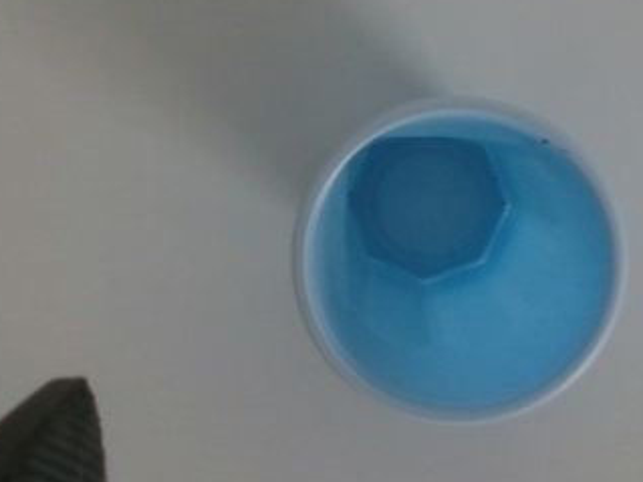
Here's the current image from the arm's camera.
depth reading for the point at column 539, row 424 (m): 0.281
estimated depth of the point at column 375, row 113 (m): 0.266
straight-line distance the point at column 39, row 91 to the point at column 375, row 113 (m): 0.098
